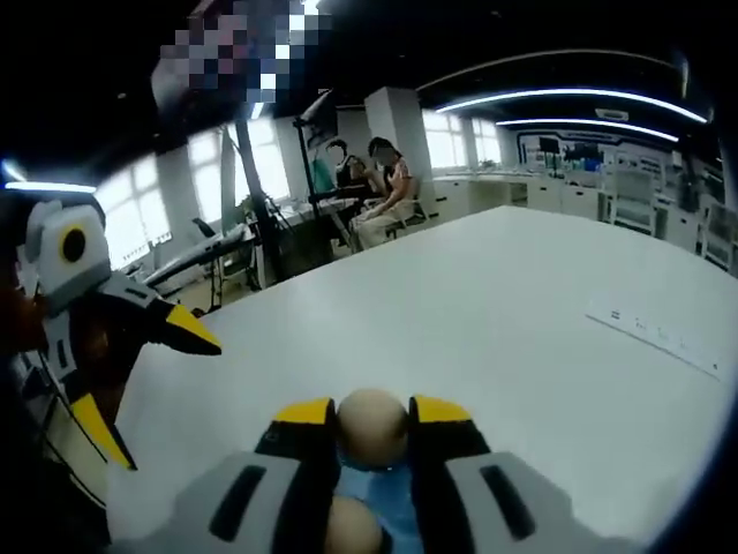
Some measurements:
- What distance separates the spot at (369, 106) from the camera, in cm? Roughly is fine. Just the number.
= 360
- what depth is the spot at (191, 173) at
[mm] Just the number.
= 3006
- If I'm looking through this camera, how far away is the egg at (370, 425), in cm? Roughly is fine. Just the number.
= 10
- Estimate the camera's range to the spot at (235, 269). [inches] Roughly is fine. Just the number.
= 69
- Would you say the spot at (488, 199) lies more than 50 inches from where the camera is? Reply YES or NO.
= YES
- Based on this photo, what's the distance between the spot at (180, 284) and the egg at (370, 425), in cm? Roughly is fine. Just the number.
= 458
